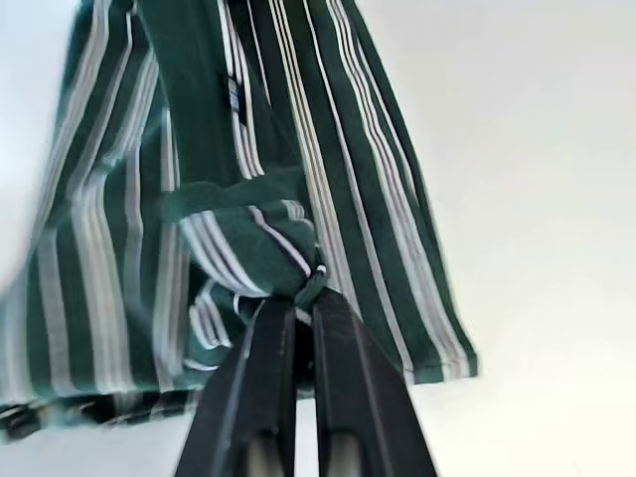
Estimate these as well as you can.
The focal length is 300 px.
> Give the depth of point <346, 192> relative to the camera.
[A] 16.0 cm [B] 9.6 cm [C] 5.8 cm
[A]
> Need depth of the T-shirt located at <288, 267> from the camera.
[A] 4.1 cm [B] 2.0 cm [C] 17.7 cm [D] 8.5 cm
[D]
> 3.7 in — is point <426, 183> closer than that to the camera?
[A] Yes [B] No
[B]
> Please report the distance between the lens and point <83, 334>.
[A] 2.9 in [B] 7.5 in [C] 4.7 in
[C]
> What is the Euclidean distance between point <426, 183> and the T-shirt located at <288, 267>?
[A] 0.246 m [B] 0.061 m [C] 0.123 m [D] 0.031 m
[C]
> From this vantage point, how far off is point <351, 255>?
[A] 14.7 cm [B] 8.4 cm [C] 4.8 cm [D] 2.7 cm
[A]
